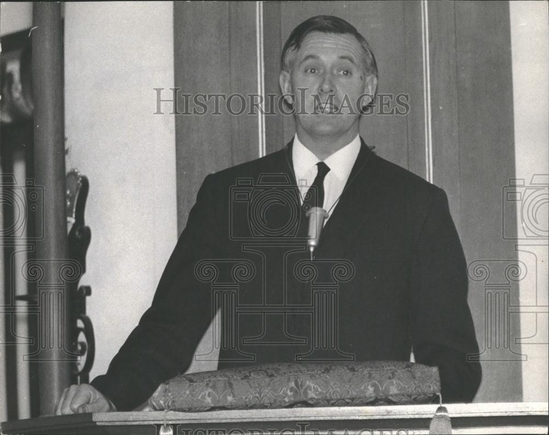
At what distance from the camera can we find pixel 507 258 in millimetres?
4500

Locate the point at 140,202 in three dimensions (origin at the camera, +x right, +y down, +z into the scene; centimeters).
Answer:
(-62, -7, 457)

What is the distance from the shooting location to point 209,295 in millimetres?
4477

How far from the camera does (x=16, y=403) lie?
14.7 ft

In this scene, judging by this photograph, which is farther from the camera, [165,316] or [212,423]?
[165,316]

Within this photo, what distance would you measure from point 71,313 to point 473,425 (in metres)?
1.87

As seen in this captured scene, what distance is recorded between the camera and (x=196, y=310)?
4.46 metres

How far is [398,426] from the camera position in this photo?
370cm

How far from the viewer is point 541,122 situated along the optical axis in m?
4.59

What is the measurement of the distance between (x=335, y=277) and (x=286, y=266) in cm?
23

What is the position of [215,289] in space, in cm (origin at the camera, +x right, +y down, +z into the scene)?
(-27, 32, 448)

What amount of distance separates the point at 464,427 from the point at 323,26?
196 cm

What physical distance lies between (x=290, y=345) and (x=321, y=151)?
907 mm

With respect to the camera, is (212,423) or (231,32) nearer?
(212,423)

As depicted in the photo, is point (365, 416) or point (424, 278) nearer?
point (365, 416)

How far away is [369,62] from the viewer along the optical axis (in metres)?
4.61

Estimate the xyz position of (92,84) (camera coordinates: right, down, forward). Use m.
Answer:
(-0.85, -0.62, 4.64)

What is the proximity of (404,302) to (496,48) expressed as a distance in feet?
4.19

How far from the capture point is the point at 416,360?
435 cm

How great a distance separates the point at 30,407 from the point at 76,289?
56 centimetres

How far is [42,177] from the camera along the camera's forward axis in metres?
4.59
